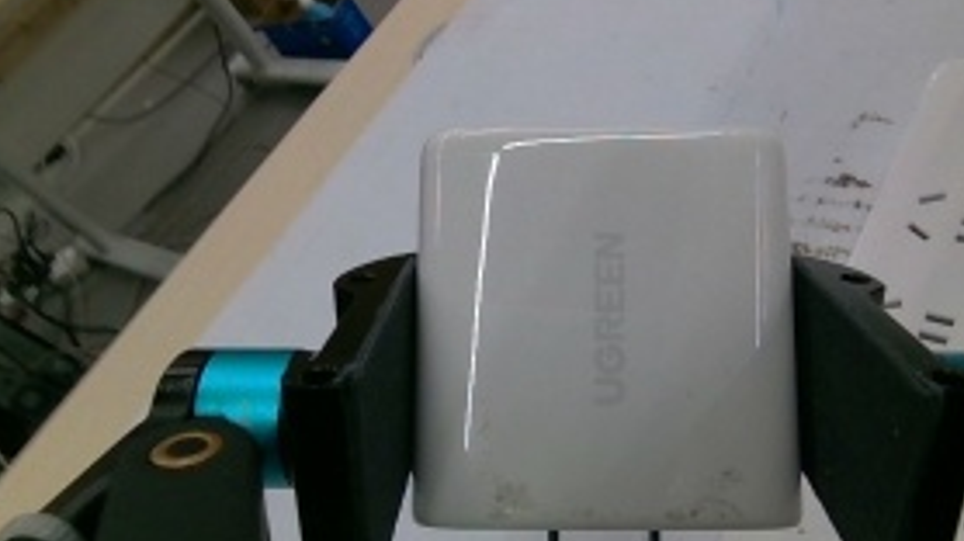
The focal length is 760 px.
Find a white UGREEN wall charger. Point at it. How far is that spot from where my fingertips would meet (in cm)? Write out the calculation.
Where the fingertips would meet: at (598, 355), depth ~ 11.4 cm
White UGREEN wall charger: at (605, 320), depth ~ 8.8 cm
Ahead = object depth - fingertip depth = 8.8 - 11.4 = -2.6 cm
Right of the fingertips ~ -0.1 cm
Down from the fingertips ~ -0.6 cm
Total distance = sqrt(ahead**2 + right**2 + down**2) = sqrt((-2.6)**2 + (-0.1)**2 + (-0.6)**2) = 2.7 cm
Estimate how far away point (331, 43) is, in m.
2.056
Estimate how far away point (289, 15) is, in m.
2.060
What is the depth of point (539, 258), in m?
0.088
